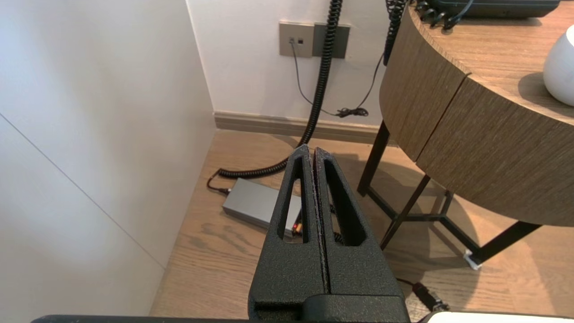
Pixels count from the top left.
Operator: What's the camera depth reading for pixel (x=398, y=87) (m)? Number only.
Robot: 0.410
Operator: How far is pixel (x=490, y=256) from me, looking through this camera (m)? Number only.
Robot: 0.705
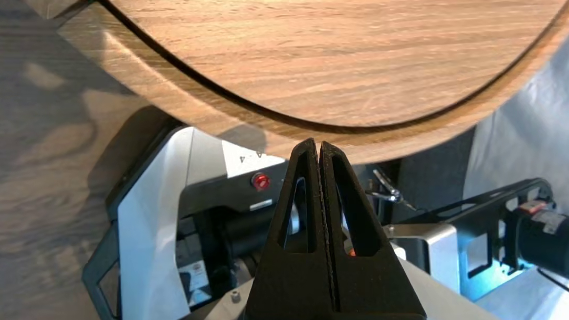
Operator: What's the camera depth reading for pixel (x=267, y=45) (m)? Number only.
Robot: 0.149
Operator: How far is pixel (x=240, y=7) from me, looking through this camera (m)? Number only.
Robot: 0.139
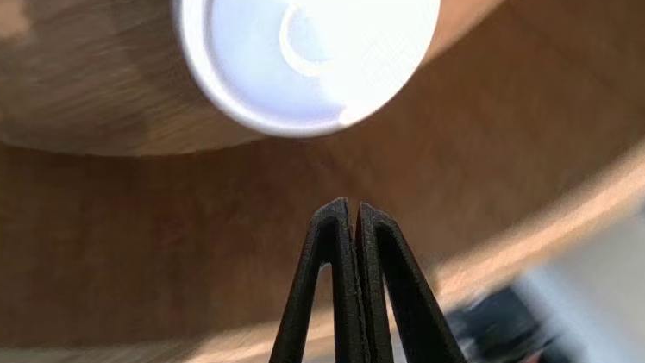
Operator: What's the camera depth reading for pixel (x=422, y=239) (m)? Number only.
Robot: 0.193
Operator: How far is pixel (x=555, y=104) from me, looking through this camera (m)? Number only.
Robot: 0.203
